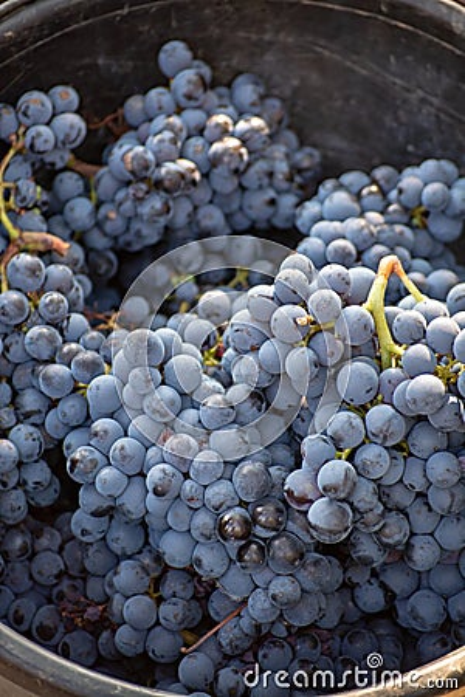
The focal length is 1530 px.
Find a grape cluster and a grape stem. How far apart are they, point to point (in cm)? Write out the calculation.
Grape cluster: pixel (199, 161), depth ≈ 56.1 cm
Grape stem: pixel (378, 305), depth ≈ 47.8 cm
Offset across the image ≈ 8.0 cm
Depth offset = 56.1 − 47.8 = 8.3 cm
Straight-line distance = √(offset across the image² + depth offset²) = √(8.0² + 8.3²) = 11.5 cm
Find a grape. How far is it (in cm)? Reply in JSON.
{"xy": [330, 519], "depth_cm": 45.5}
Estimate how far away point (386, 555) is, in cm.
48.3
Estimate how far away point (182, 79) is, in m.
0.56
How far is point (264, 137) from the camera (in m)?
0.57
